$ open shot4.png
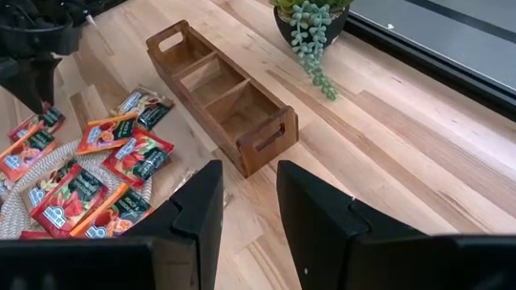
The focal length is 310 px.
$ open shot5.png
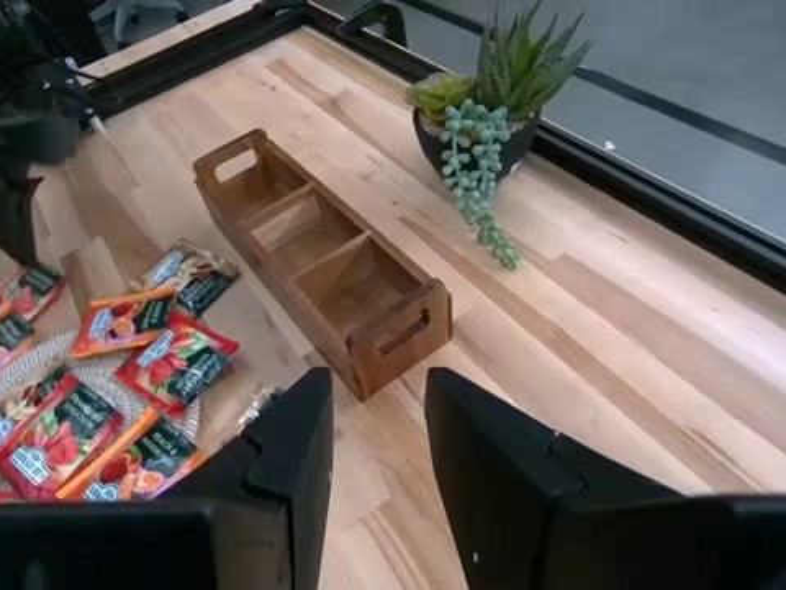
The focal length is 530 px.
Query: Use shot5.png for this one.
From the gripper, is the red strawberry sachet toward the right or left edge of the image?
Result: left
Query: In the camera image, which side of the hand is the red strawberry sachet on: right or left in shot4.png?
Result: left
